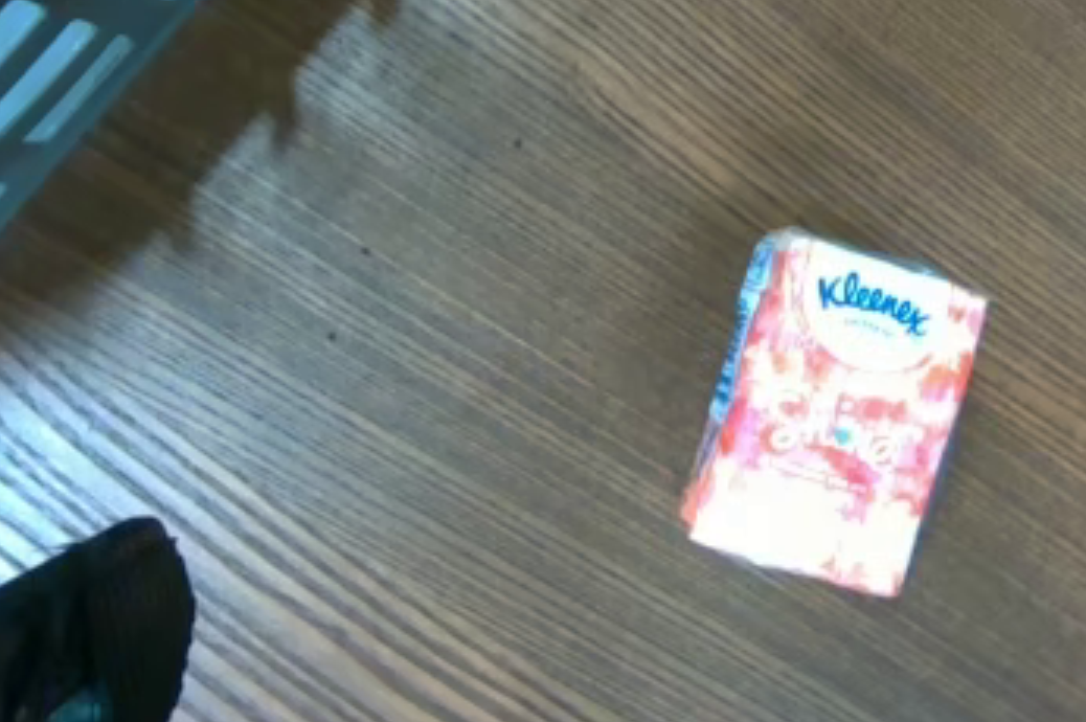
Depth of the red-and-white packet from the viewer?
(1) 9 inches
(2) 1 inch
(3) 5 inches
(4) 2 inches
(1) 9 inches
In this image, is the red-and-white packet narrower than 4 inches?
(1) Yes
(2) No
(1) Yes
